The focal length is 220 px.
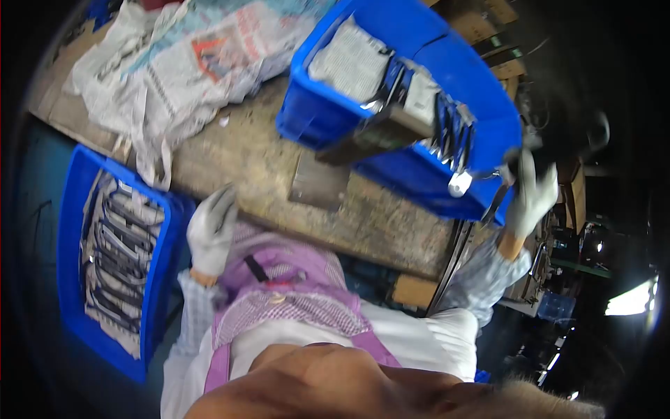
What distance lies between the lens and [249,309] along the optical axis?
24.8 centimetres

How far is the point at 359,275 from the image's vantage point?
4.299 feet

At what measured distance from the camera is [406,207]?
496 mm

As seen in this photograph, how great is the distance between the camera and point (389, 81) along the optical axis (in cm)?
36.8

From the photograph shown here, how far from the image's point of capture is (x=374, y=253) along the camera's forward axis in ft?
1.55

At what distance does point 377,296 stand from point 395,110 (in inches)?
50.70

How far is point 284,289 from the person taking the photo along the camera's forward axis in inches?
12.38

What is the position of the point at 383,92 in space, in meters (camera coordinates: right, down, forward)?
(0.088, -0.243, 0.362)

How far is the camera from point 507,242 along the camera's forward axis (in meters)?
0.23

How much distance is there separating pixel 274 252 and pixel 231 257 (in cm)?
11.7

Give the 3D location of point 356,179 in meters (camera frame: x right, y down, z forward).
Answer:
(0.038, -0.077, 0.440)

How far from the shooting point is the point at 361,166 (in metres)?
0.43

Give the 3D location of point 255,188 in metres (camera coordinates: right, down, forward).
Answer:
(-0.148, -0.051, 0.364)

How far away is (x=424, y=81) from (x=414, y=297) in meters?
0.83

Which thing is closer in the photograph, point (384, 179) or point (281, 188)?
point (281, 188)

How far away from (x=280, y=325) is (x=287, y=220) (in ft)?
0.64

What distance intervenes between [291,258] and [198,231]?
0.27m

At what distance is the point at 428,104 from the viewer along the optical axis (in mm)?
423

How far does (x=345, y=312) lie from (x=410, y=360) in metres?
0.11
